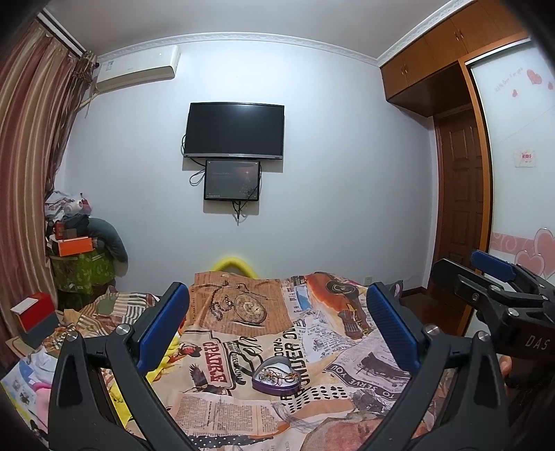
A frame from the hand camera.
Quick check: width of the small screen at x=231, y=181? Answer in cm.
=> roughly 40.1cm
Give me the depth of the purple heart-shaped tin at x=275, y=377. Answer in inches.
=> Maybe 14.1in.
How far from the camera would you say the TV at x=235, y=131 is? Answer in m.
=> Maybe 1.428m.
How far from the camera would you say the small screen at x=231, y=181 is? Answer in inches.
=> It's roughly 57.5in from the lens.
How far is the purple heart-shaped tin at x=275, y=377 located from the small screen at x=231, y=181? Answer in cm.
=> Around 130.1cm.
